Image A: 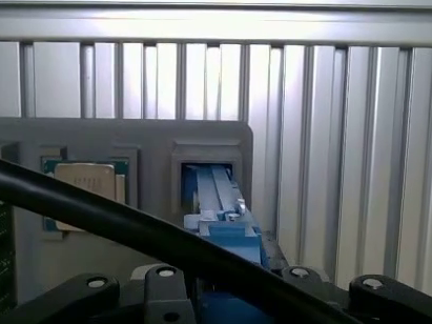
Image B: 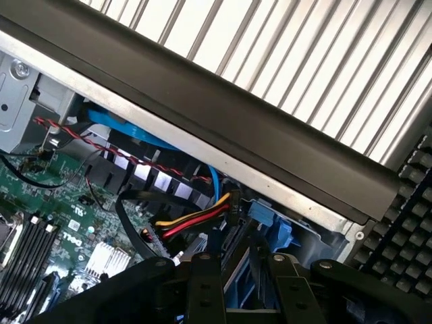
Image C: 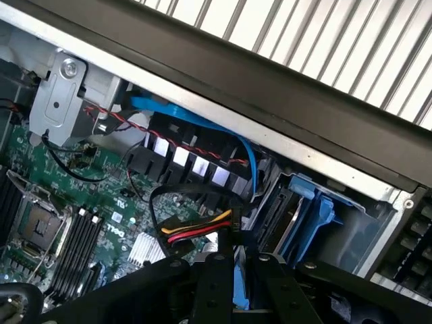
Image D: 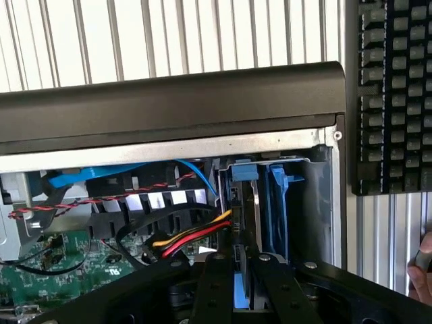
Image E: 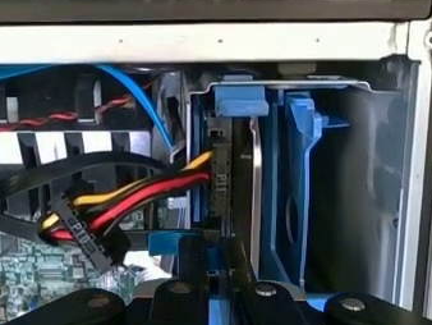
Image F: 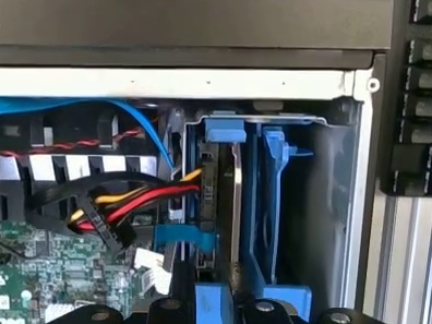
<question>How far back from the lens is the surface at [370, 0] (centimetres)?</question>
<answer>16.0</answer>
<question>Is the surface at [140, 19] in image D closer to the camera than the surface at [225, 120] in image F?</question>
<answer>No.</answer>
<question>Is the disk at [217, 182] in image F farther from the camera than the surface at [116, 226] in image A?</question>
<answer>Yes.</answer>
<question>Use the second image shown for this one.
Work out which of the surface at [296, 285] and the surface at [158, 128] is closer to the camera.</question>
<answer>surface at [296, 285]</answer>
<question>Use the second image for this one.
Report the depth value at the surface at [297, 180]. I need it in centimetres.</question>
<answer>15.4</answer>
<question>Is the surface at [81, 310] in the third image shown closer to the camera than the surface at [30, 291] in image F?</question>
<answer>Yes.</answer>
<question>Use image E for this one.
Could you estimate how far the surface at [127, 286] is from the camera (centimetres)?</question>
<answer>32.9</answer>
